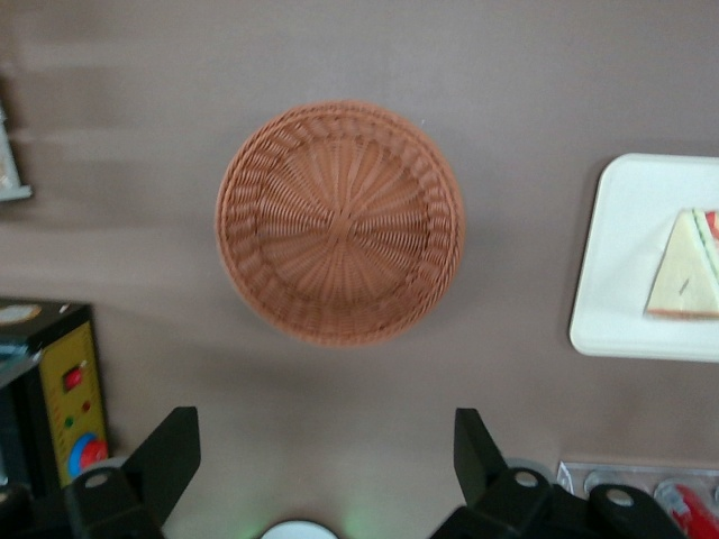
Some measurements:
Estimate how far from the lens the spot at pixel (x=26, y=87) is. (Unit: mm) Its depth is about 528 millimetres.
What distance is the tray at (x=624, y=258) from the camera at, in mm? I'd estimate 563 millimetres.
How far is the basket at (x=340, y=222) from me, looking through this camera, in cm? Around 55.4 centimetres.
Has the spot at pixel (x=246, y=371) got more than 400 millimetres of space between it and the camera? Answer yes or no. yes
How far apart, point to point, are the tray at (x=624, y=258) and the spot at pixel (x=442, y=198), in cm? I get 26.3 centimetres.
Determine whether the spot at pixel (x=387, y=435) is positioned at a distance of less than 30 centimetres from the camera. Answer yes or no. no
